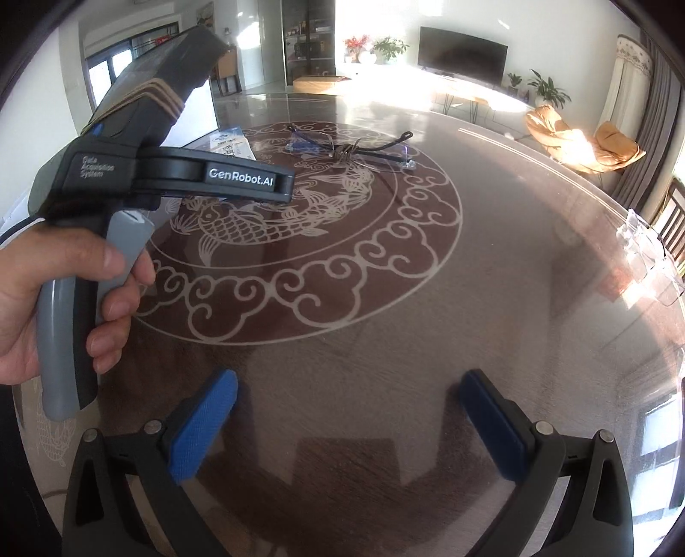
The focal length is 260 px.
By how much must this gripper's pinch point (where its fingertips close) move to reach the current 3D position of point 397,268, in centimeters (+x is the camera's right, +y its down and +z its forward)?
(2.8, -5.1, 1.7)

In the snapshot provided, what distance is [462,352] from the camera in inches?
4.58

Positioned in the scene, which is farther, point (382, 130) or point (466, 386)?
point (382, 130)

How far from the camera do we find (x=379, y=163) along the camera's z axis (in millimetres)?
224

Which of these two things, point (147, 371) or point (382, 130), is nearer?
point (147, 371)

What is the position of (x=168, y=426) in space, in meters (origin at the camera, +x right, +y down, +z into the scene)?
(-0.057, 0.043, 0.062)

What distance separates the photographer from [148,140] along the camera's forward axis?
0.233ft

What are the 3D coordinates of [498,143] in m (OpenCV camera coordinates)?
(0.227, -0.226, 0.299)

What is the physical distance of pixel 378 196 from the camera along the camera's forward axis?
19.0 centimetres

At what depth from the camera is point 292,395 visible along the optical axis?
10.5 cm

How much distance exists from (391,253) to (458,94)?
257.8 centimetres

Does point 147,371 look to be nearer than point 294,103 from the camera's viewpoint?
Yes

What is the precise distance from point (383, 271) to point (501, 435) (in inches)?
4.05

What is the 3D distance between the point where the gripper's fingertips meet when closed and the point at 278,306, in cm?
4.7

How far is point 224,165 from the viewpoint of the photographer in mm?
101

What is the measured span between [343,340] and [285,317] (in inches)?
1.23

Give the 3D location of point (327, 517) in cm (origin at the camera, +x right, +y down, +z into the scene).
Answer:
(-0.8, 8.7, 7.4)

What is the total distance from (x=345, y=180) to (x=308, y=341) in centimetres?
14.4

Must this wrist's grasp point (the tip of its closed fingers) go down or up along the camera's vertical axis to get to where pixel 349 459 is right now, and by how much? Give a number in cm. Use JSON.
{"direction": "down", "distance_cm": 2.9}

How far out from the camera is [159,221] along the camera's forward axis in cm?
18.2

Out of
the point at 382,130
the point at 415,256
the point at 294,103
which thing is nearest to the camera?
the point at 415,256

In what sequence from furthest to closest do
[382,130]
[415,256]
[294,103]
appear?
[294,103] > [382,130] > [415,256]

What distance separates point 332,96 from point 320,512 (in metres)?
0.594

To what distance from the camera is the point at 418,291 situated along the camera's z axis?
13.7 centimetres

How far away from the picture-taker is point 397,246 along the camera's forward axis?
0.158 m

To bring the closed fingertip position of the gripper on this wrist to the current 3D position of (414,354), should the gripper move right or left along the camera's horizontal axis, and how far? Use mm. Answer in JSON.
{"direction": "right", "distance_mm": 30}

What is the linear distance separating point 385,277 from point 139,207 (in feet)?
0.416
